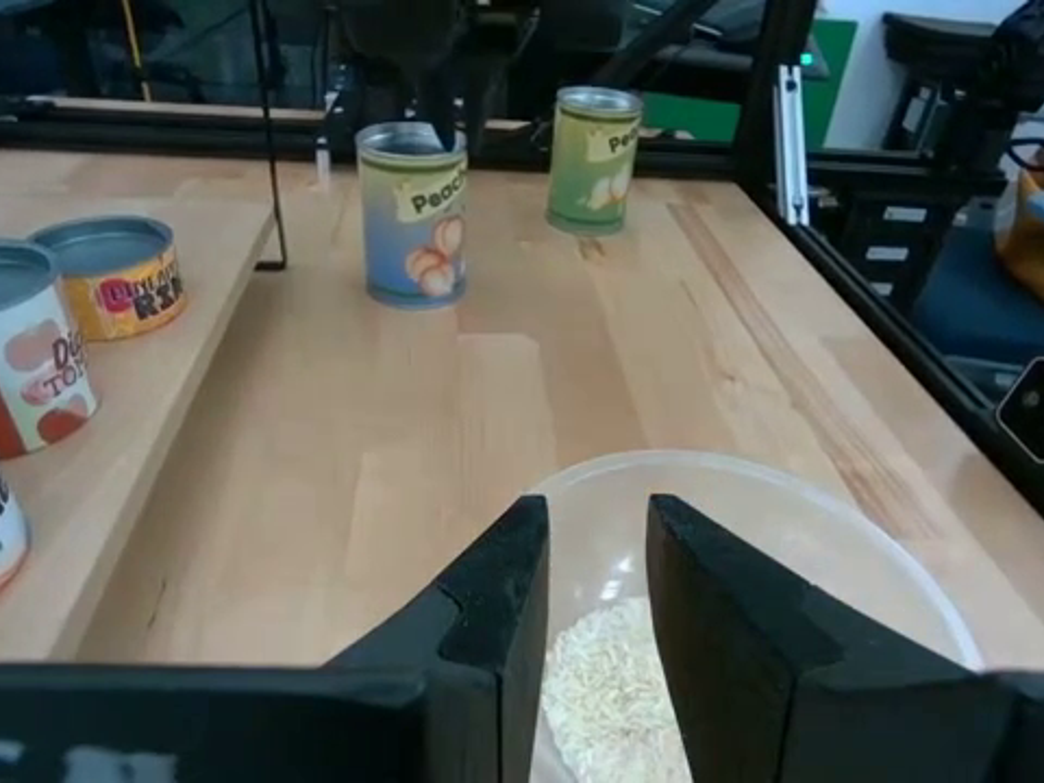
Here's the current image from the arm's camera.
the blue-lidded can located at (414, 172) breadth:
5.9 centimetres.
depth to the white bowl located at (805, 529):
26.6 centimetres.
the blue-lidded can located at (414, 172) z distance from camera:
39.9 centimetres.
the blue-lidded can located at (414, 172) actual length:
11.3 centimetres.
